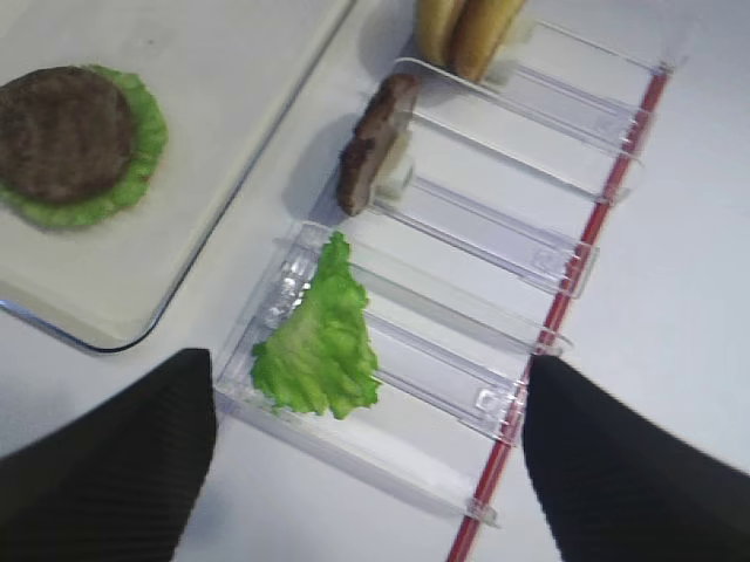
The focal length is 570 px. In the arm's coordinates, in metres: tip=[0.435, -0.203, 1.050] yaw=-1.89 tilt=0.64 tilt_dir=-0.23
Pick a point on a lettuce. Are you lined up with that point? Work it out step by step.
Lettuce: pixel (319, 340)
Spot straight below the gripper: (399, 404)
Offset right in the picture: about -0.041 m
Offset up in the picture: about 0.032 m
Picture right, in the arm's axes = (cos(yaw), sin(yaw)) = (cos(-1.89), sin(-1.89)) = (-0.314, -0.949)
Picture up, in the arm's axes = (-sin(yaw), cos(yaw)) = (0.949, -0.314)
Move = offset right * picture right + offset up * picture up = -0.041 * (-0.314, -0.949) + 0.032 * (0.949, -0.314) = (0.043, 0.029) m
Goal = tip + move = (0.435, -0.203) + (0.043, 0.029) = (0.478, -0.174) m
Length of the move = sqrt(0.043^2 + 0.029^2) = 0.052 m
Lined up (within 0.02 m)? 0.052 >= 0.02, so no
